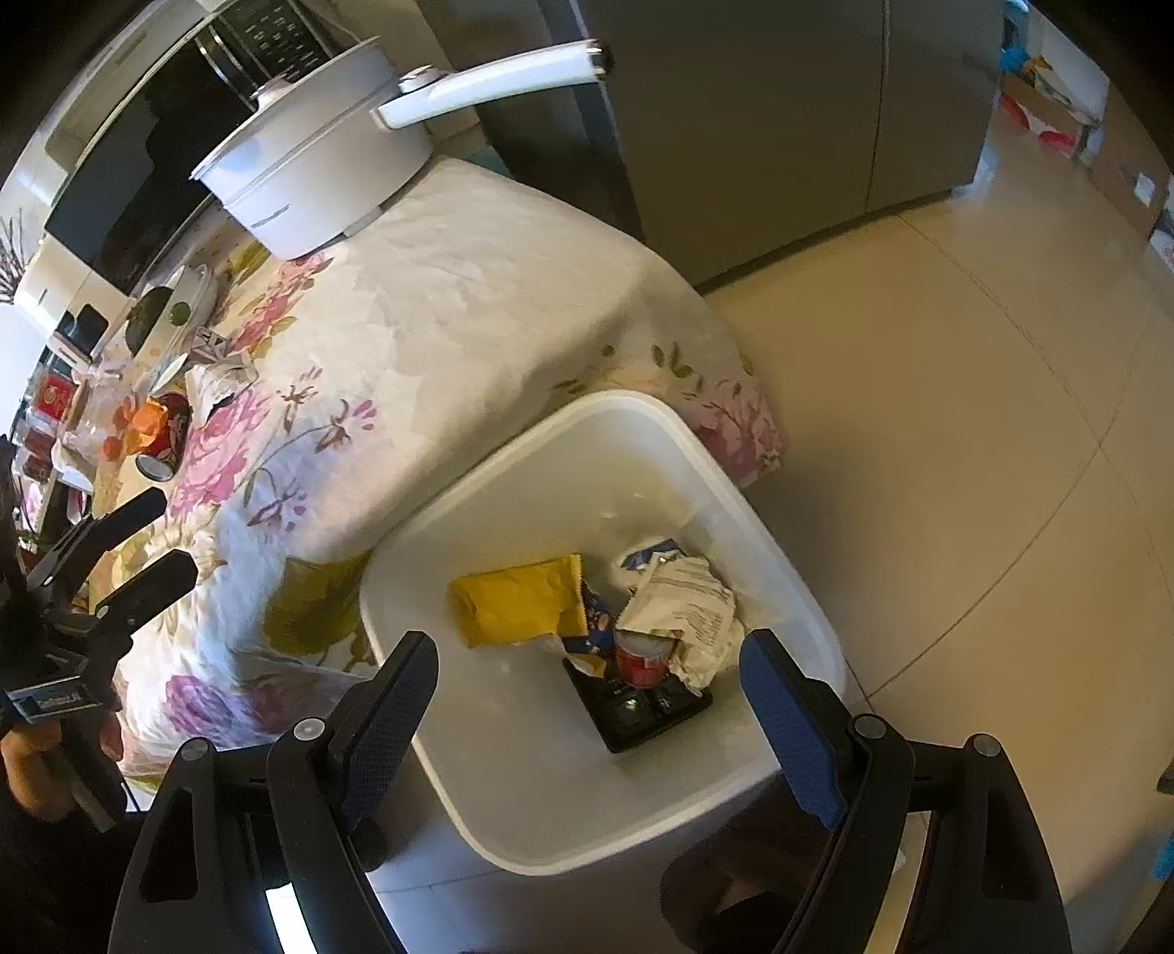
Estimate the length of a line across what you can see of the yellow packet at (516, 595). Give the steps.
Physical size: about 6.2 cm
Edge pixels: (513, 567), (522, 642)
Apparent size = sqrt((522 - 513)^2 + (642 - 567)^2) = 76 px
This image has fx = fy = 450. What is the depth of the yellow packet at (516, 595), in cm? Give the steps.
Distance = focal length * physical size / apparent size = 450 * 6.2 / 76 = 36.7 cm
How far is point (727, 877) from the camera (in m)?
0.290
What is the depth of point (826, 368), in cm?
49.2
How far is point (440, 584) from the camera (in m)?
0.307
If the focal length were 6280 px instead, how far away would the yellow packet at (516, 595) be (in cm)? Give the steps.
Distance = focal length * physical size / apparent size = 6280 * 6.2 / 76 = 512.3 cm
